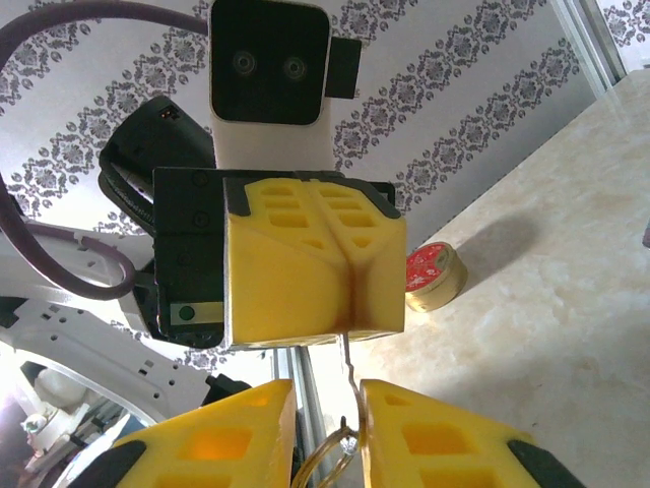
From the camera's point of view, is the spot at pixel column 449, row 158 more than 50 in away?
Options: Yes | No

No

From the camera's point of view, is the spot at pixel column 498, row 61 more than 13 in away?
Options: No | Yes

Yes

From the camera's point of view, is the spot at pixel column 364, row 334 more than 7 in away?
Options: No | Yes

No

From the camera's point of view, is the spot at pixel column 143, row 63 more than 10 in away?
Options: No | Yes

Yes

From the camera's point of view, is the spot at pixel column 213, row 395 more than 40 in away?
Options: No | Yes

No

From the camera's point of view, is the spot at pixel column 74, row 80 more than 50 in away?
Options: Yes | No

No

